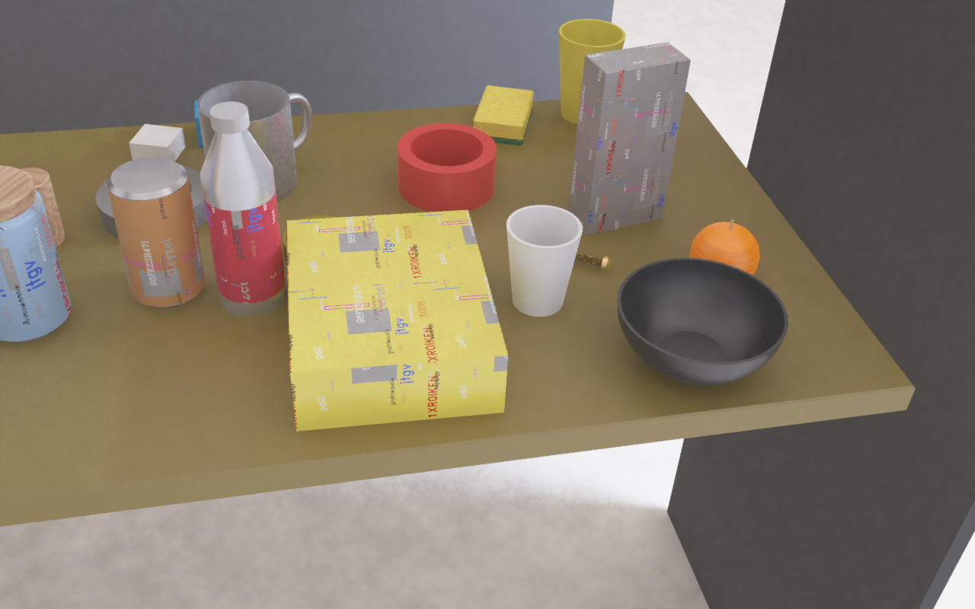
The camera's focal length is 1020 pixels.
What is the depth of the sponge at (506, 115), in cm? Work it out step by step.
True size: about 6.2 cm
Edge pixels: (476, 111), (529, 118)
Size in pixels = sqrt((529 - 476)^2 + (118 - 111)^2) = 53 px
Depth = focal length * true size / size in pixels = 1020 * 6.2 / 53 = 119.3 cm
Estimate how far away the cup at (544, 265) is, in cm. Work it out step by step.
True size: about 10.1 cm
Edge pixels: (544, 205), (544, 316)
Size in pixels = 316 - 205 = 111 px
Depth = focal length * true size / size in pixels = 1020 * 10.1 / 111 = 92.8 cm
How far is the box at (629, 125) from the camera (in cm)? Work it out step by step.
True size: about 18.4 cm
Edge pixels: (619, 227), (638, 46)
Size in pixels = sqrt((638 - 619)^2 + (227 - 46)^2) = 182 px
Depth = focal length * true size / size in pixels = 1020 * 18.4 / 182 = 103.1 cm
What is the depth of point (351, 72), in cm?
155.1
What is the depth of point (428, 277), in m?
0.863
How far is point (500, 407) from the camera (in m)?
0.826
